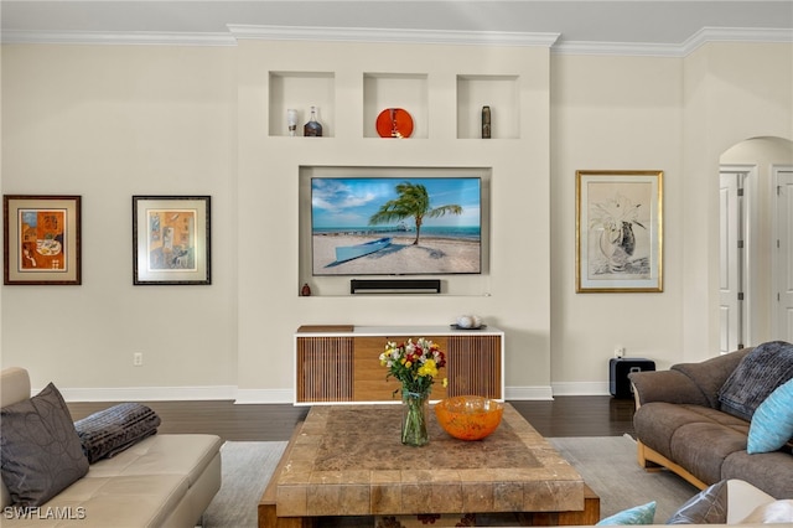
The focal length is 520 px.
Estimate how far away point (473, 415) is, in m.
2.393
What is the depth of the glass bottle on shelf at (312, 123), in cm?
491.4
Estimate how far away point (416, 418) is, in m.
2.389
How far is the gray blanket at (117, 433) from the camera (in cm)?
232.0
